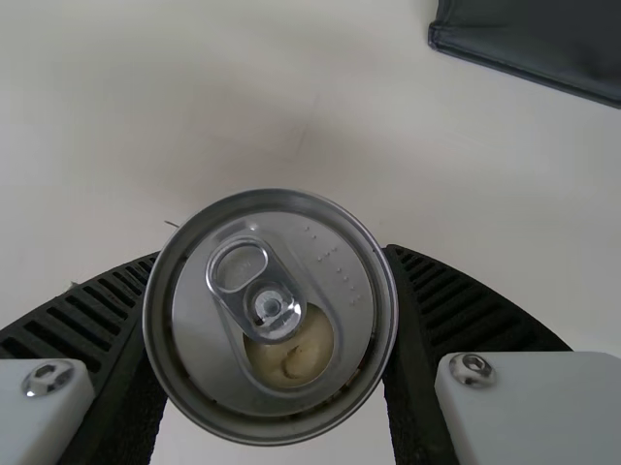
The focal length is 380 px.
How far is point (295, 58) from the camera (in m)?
0.280
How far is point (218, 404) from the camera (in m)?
0.080
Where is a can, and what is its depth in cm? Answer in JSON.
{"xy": [270, 314], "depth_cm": 8.2}
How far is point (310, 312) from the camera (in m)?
0.086
